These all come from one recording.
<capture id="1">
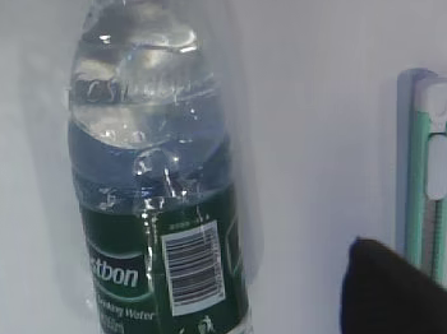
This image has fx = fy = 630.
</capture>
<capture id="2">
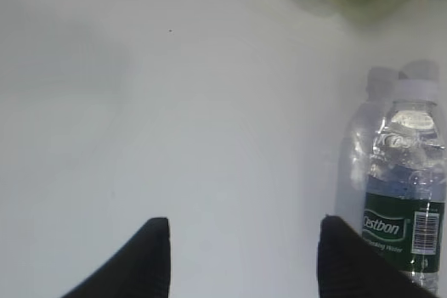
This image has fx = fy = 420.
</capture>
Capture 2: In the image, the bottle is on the right.
